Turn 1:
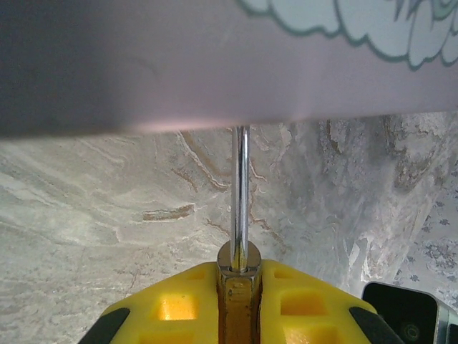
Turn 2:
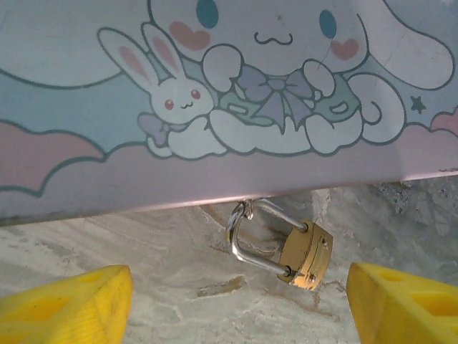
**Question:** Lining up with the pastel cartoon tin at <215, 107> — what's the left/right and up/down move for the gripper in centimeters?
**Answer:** You'd go 0.5 cm to the left and 5.7 cm up.

